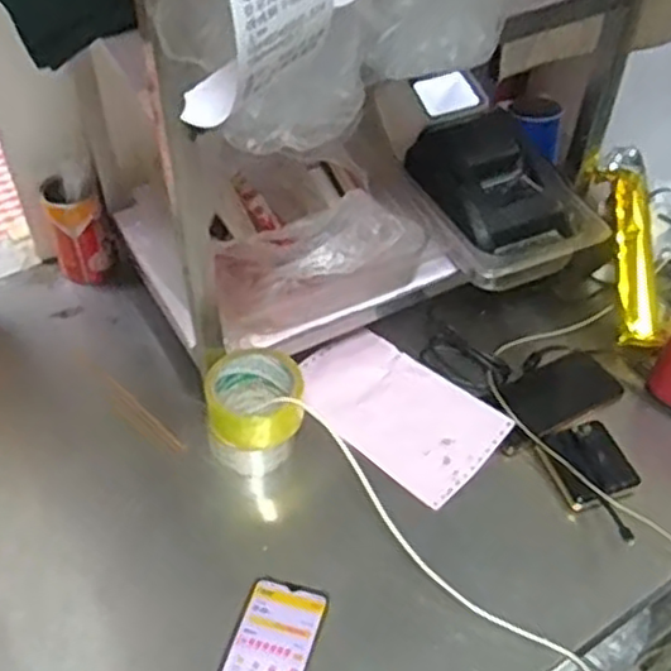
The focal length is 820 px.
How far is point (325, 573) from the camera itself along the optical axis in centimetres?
78.6

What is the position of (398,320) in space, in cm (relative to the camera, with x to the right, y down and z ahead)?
(7.7, -1.7, 98.9)

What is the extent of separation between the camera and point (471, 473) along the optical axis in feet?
2.789

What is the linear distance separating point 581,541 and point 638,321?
11.25 inches

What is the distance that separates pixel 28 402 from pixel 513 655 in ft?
1.895

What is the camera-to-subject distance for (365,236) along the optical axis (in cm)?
81.7

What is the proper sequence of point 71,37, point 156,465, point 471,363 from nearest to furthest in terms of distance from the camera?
point 71,37
point 156,465
point 471,363

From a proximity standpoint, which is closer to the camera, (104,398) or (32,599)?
(32,599)

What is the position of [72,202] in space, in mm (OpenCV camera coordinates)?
(-294, -147, 944)

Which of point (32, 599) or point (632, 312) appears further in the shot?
point (632, 312)

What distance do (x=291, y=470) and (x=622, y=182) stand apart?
1.736 ft

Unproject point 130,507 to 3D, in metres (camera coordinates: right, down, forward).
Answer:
(-0.209, 0.176, 0.832)

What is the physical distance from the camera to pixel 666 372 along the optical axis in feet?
2.928

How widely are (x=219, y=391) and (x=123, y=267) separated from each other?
29.2 cm

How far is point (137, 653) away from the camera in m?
0.720

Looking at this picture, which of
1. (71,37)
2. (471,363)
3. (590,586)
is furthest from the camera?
(471,363)

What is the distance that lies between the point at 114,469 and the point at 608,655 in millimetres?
671

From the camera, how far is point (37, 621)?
74.2 cm

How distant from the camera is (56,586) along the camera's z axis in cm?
76.8

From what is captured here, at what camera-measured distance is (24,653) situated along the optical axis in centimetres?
72.0

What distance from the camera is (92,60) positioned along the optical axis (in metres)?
0.870

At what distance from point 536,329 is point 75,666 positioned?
2.100 feet
